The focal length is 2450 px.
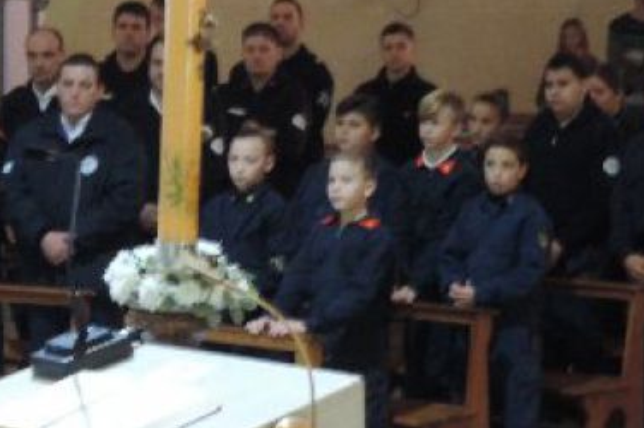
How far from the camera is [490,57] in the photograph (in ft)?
43.7

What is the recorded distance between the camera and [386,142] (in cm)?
1021

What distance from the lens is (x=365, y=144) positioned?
8047 mm

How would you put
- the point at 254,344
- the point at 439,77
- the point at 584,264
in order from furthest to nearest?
1. the point at 439,77
2. the point at 584,264
3. the point at 254,344

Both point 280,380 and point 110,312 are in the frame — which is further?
point 110,312

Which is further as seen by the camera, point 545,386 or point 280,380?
point 545,386

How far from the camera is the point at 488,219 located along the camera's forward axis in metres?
7.91

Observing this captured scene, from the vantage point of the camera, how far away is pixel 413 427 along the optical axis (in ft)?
24.5

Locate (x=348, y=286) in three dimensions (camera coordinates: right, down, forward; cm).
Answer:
(8, 22, 729)

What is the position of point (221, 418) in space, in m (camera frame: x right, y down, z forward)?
(-0.15, 0.30, 3.58)

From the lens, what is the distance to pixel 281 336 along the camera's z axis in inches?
285

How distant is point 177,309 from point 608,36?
365 inches

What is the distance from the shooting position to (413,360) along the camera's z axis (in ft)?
27.3

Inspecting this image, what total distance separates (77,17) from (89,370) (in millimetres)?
7393

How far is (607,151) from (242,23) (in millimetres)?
3411

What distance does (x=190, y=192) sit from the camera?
358 centimetres

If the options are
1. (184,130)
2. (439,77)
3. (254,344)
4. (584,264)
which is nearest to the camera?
(184,130)

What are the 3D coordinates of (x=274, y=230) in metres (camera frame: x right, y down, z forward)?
(-0.15, 0.05, 7.83)

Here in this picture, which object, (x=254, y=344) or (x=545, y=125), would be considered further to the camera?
(x=545, y=125)

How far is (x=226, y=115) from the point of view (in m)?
9.43

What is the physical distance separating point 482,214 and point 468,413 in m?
0.71

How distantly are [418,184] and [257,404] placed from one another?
4.79 metres

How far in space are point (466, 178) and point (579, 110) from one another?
0.74 m
